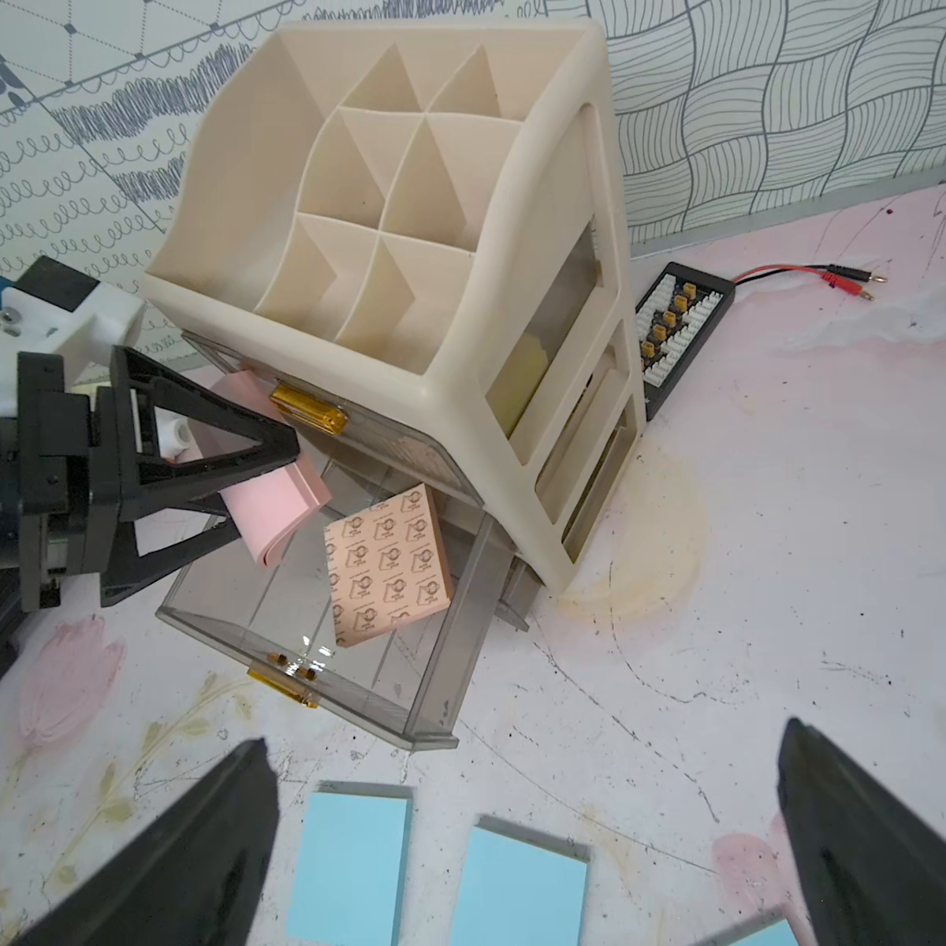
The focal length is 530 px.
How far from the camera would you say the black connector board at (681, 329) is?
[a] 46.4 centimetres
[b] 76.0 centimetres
[a] 46.4 centimetres
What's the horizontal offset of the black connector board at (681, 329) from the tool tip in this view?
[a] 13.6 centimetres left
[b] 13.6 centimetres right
[b] 13.6 centimetres right
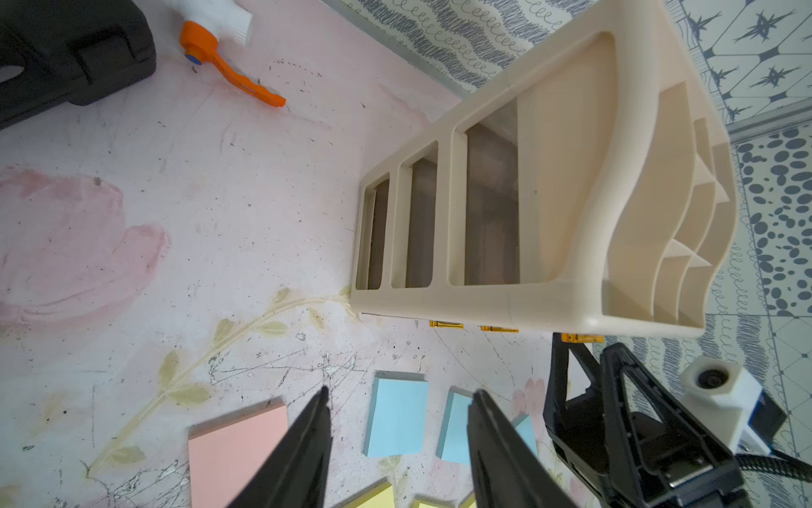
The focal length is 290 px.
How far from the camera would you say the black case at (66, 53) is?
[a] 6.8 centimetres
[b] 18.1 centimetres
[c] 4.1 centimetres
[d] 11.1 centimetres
[b] 18.1 centimetres
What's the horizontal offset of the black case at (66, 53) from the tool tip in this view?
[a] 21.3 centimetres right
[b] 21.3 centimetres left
[b] 21.3 centimetres left
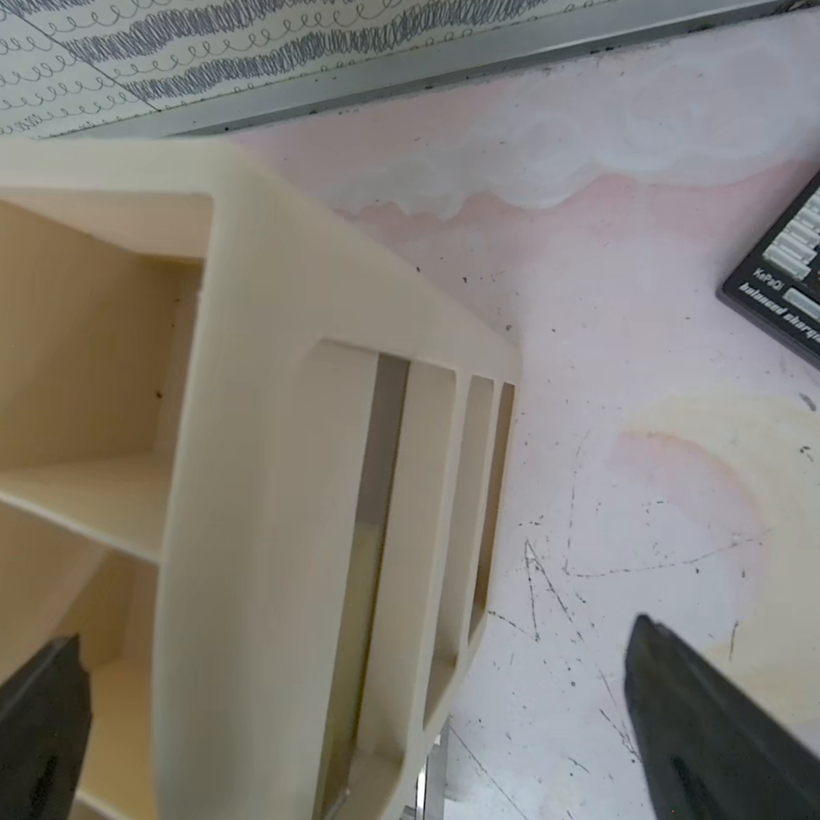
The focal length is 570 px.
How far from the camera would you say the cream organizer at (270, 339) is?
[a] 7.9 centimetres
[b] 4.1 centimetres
[a] 7.9 centimetres
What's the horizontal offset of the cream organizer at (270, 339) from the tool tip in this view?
1.2 centimetres left
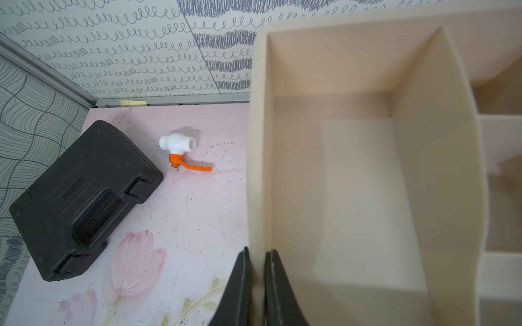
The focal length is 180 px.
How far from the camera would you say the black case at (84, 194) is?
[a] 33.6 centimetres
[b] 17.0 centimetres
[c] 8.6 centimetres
[a] 33.6 centimetres
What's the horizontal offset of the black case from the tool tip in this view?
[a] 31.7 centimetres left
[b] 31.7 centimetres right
[a] 31.7 centimetres left
